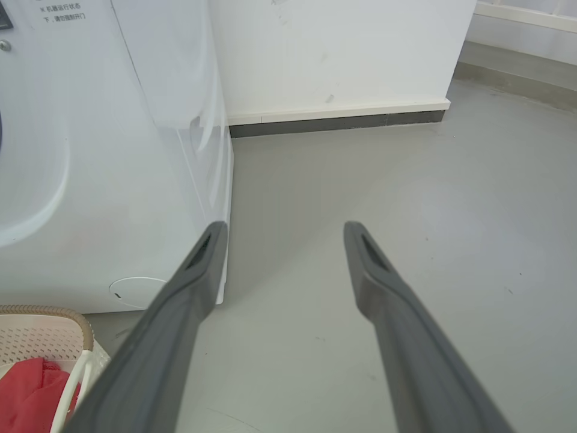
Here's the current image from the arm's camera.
I want to know how far the surface at (26, 410) is from the camera. (Unit: millimeters)
347
Now find how far the surface at (502, 253) is from the surface at (26, 410). (Unit: millimeters)
831
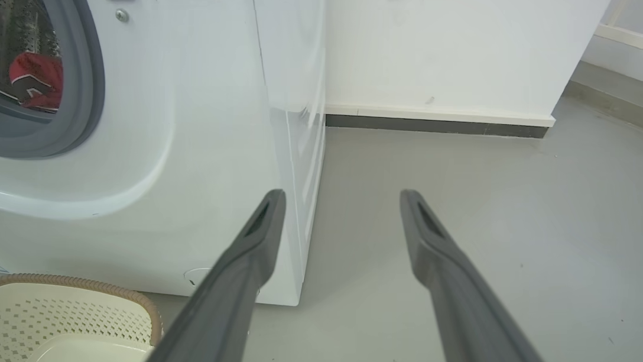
I want to know how far the surface at (414, 45) is from the camera. (Unit: millimeters)
726
Now find how far the surface at (69, 54) is from the surface at (626, 49). (Unit: millimeters)
1654
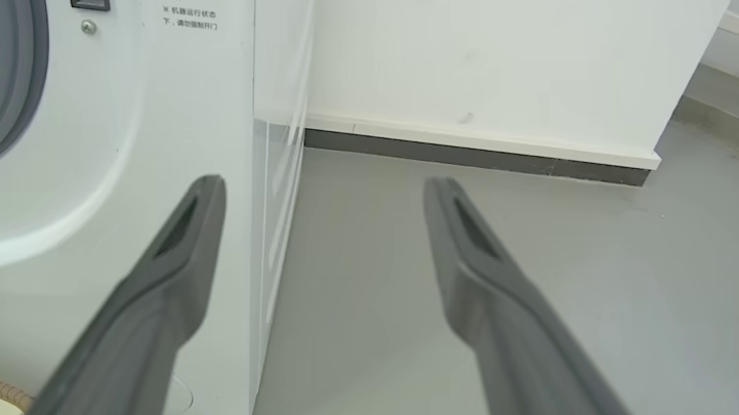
I want to know how far the surface at (360, 108) is from the camera. (Unit: millimeters)
945
Now find how far the surface at (397, 120) is from the surface at (312, 231). (Unit: millimeters)
286
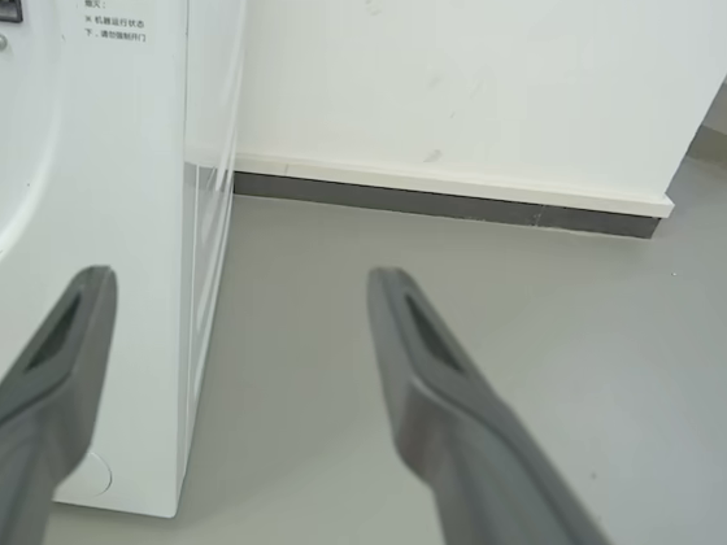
I want to know how far the surface at (508, 158) is from the camera. (Unit: millimeters)
1016
Now find how far the surface at (562, 258) is from the surface at (508, 158). (Unit: millimeters)
174
